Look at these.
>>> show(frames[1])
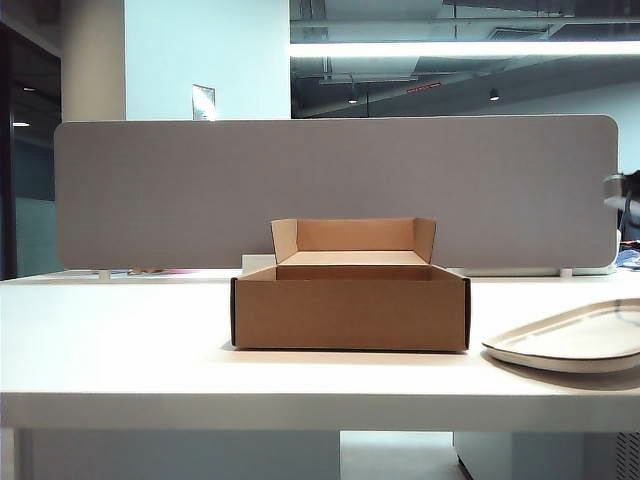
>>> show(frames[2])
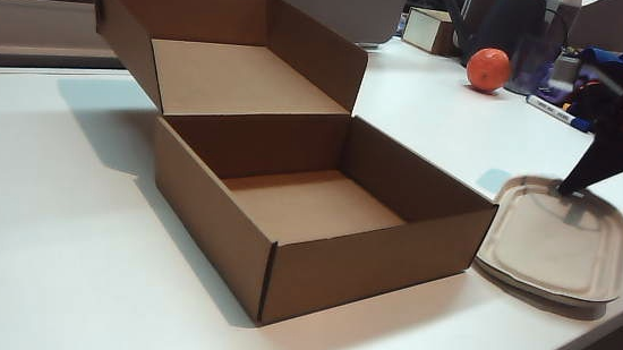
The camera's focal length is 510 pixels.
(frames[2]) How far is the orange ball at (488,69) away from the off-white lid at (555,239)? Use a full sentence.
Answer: The Euclidean distance from the orange ball at (488,69) to the off-white lid at (555,239) measures 55.7 centimetres.
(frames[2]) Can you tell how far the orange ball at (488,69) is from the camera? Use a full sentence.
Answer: The distance from the camera to the orange ball at (488,69) is 94.7 centimetres.
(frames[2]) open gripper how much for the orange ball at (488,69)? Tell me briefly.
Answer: The width of the orange ball at (488,69) is 7.8 centimetres.
